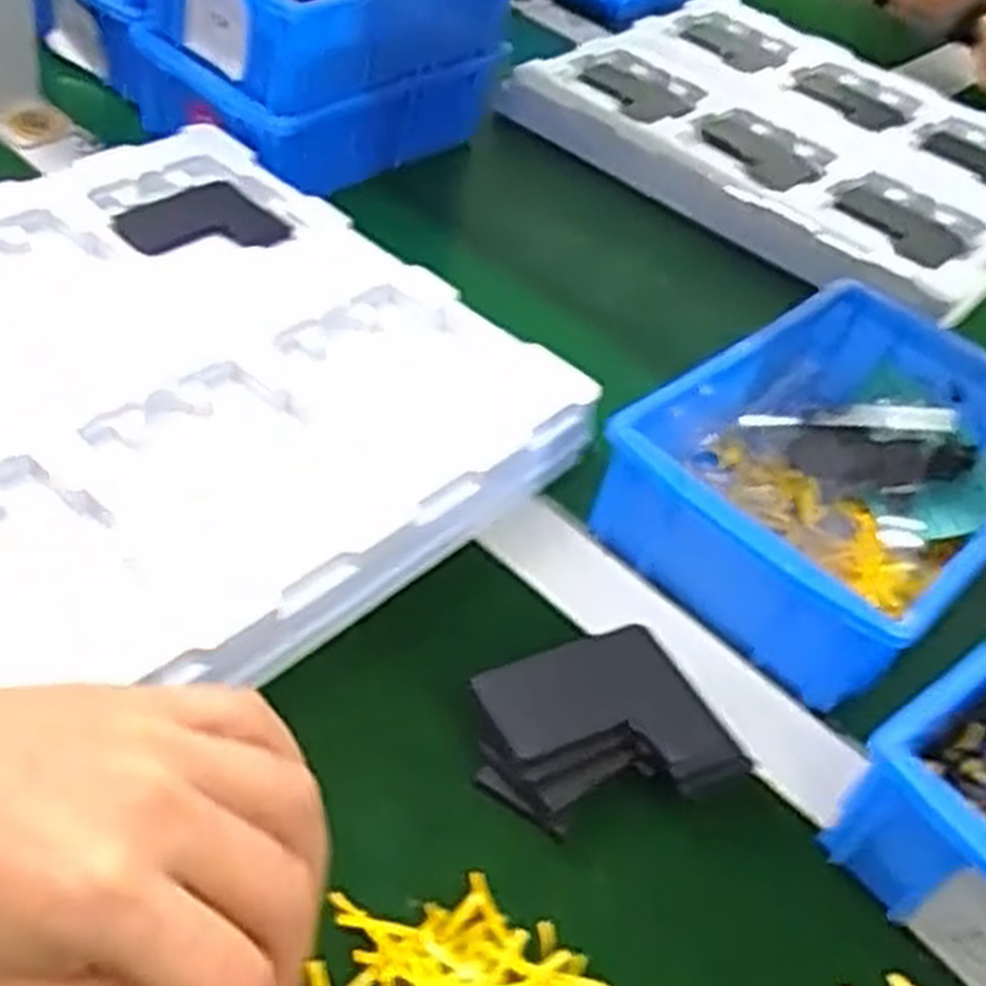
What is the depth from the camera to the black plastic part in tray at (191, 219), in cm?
56.5
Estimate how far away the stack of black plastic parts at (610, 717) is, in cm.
39.1
